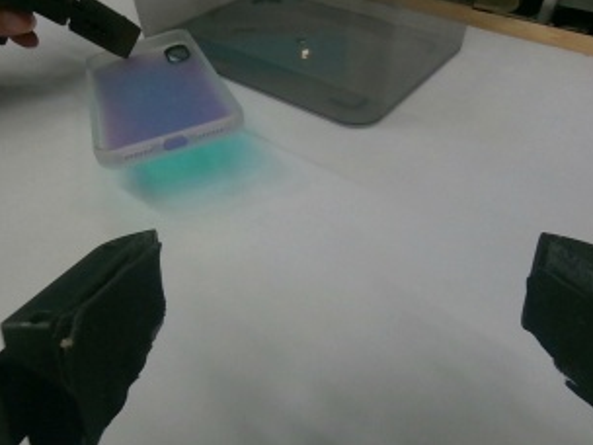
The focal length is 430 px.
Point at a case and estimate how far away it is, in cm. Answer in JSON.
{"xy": [164, 100], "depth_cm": 23.9}
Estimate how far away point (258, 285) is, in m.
0.190
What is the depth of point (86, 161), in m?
0.252
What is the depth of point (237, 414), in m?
0.152
